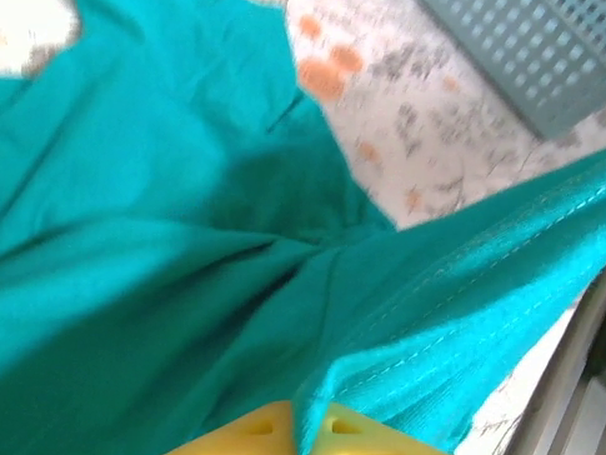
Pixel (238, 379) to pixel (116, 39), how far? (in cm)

21.0 centimeters

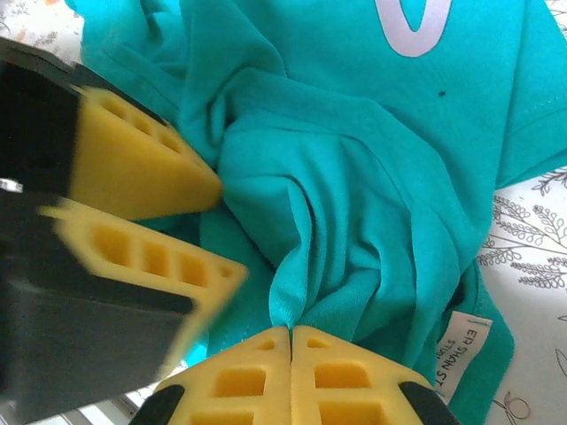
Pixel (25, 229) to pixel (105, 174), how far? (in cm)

6.4 centimeters

